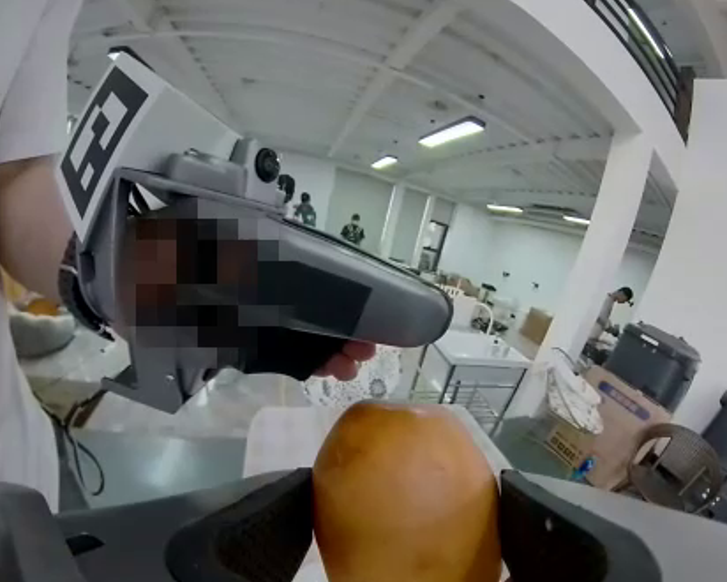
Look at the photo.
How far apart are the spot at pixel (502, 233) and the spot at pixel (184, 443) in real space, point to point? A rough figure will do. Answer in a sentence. distance from the spot at pixel (502, 233) to the spot at pixel (184, 443) is roughly 259 inches
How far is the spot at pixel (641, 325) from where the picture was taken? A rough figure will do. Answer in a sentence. The picture puts the spot at pixel (641, 325) at a depth of 47 inches.
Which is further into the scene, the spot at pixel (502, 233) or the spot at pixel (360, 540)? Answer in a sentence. Checking the spot at pixel (502, 233) against the spot at pixel (360, 540), the farther from the camera turns out to be the spot at pixel (502, 233).
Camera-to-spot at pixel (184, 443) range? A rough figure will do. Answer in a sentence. The spot at pixel (184, 443) lies at roughly 44 inches from the camera.
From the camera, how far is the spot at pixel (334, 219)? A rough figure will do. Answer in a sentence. The range from the camera to the spot at pixel (334, 219) is 237 inches.
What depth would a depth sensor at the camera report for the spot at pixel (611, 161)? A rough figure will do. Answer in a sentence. The distance from the camera to the spot at pixel (611, 161) is 52 inches.
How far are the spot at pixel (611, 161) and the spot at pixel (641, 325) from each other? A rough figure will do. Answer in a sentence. The distance from the spot at pixel (611, 161) to the spot at pixel (641, 325) is 44 inches.
